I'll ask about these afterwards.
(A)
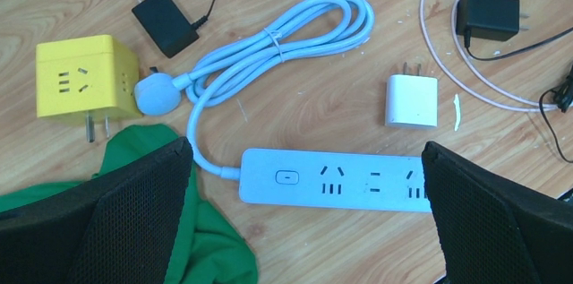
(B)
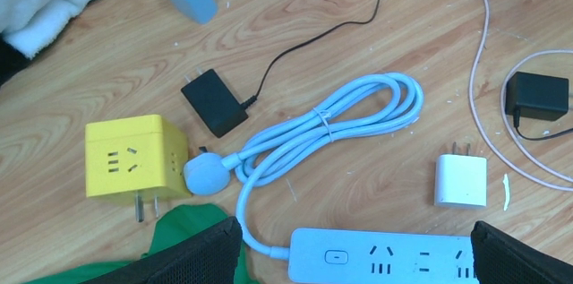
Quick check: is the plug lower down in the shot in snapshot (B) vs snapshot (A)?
yes
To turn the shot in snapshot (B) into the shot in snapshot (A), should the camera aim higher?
no
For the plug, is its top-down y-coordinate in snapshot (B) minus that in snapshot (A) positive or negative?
positive
